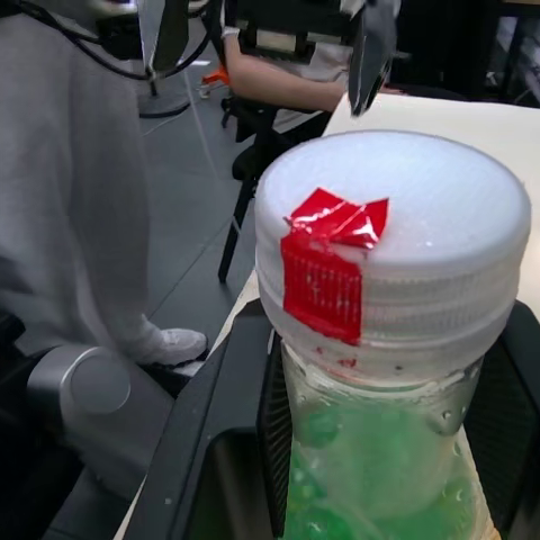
Quick check: width of the white cap at (438,185)? Tell me briefly. Answer: The true width of the white cap at (438,185) is 36 millimeters.
How far is the white cap at (438,185) from me, looking through this camera? Tell me briefly. Answer: Along the camera's viewing axis, the white cap at (438,185) is 62 millimeters out.
